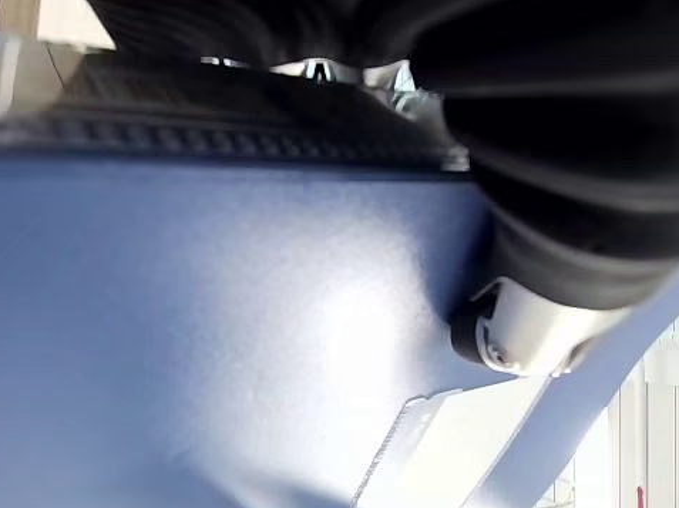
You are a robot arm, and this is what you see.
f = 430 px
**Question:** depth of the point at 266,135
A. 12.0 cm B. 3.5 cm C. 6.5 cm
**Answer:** C

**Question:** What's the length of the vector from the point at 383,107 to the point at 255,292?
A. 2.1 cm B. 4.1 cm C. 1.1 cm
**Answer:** B

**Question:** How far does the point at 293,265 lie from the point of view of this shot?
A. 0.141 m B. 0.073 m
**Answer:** B

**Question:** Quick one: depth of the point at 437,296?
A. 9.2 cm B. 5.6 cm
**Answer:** A

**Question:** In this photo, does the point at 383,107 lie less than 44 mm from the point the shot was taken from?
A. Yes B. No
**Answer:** B

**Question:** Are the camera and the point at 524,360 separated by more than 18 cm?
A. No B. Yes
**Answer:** A

